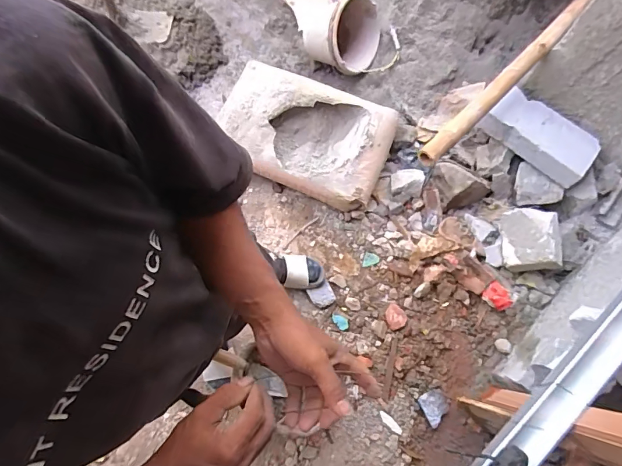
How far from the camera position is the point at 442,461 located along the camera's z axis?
1213 millimetres

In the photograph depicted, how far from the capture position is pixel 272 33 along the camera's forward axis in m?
1.782

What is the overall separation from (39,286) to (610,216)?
1621 millimetres

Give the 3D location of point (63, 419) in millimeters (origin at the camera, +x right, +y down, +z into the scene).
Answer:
(-158, 119, 261)

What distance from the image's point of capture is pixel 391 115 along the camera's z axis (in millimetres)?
1449

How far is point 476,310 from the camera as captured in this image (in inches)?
53.20

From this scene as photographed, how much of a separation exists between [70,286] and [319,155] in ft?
4.386

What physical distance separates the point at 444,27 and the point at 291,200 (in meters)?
0.838

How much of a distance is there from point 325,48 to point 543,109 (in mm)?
848

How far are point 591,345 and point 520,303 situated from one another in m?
0.537

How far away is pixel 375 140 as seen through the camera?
140.6 cm

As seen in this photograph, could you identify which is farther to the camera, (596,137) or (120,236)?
(596,137)

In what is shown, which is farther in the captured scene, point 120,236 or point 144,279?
point 144,279

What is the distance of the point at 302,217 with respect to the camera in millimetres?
1468

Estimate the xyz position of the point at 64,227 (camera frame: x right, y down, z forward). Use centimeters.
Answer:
(-12.8, -0.3, 21.3)

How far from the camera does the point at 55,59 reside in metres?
0.190

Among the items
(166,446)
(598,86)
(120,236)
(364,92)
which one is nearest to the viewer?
(120,236)

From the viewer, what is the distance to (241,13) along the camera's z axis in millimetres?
1820

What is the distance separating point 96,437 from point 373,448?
1057 mm

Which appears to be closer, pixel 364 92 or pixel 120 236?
pixel 120 236

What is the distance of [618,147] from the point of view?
135.9 cm

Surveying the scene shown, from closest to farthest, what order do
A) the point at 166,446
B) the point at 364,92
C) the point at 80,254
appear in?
1. the point at 80,254
2. the point at 166,446
3. the point at 364,92

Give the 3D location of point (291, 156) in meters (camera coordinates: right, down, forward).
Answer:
(-0.071, -0.280, 1.498)
